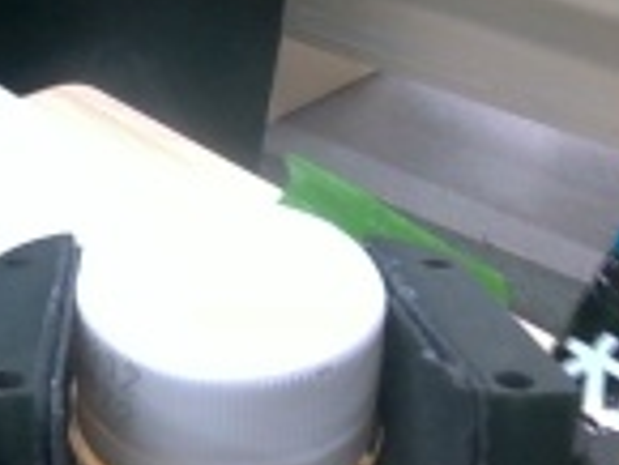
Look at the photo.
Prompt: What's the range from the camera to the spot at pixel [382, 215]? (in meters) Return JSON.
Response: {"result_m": 0.376}

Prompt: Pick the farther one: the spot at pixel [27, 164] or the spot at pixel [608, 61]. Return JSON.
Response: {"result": "spot at pixel [608, 61]"}

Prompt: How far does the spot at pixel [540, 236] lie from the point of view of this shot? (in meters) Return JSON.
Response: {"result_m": 1.793}

